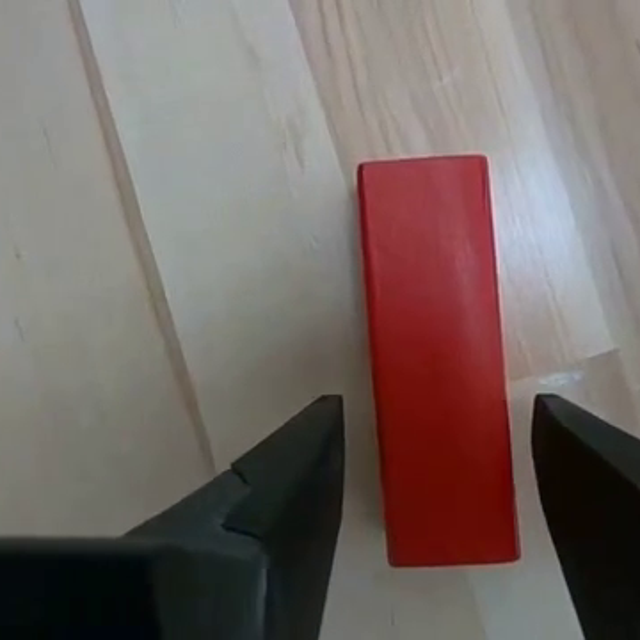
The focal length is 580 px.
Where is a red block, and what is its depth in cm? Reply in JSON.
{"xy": [436, 384], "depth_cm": 10.4}
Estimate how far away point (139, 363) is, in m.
0.122
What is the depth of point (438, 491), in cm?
10.3
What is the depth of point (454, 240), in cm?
10.5
